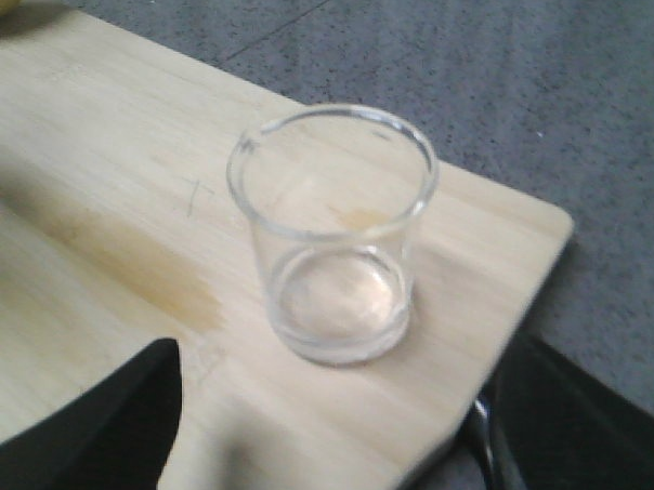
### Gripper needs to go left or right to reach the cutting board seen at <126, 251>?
left

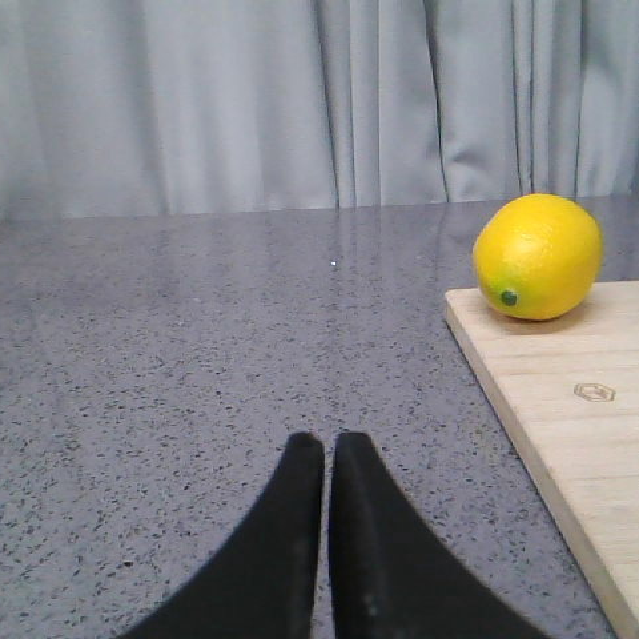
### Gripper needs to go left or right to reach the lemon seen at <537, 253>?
right

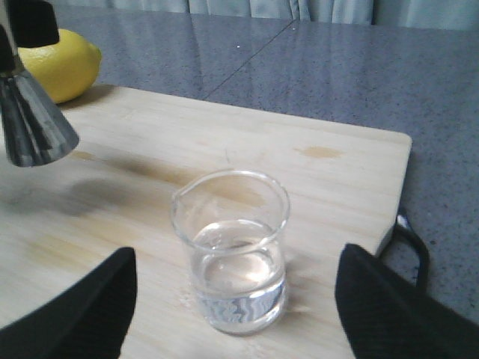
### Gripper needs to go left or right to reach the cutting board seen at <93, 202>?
left

